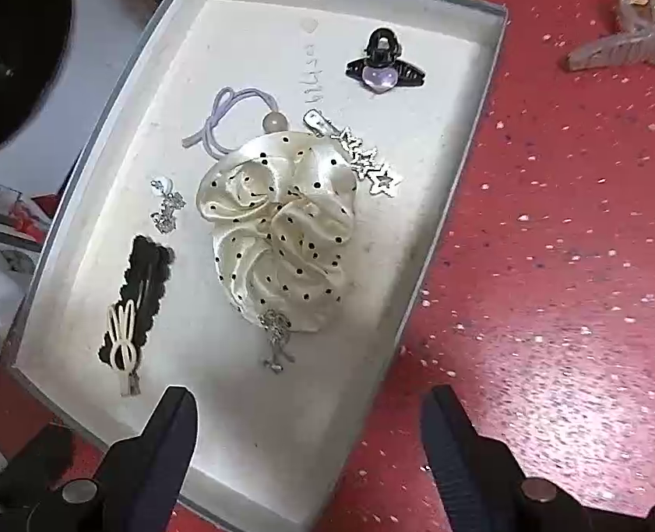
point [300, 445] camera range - 0.23 meters.
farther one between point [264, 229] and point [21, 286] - Point [21, 286].
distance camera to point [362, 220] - 0.24 meters.
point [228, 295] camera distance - 0.24 meters.
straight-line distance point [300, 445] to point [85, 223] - 0.19 meters.
